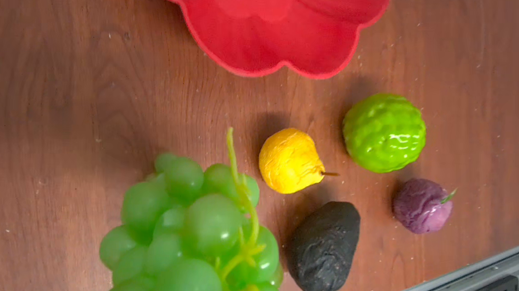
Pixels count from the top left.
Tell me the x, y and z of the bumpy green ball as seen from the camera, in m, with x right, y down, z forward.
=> (0.115, -0.025, 0.282)
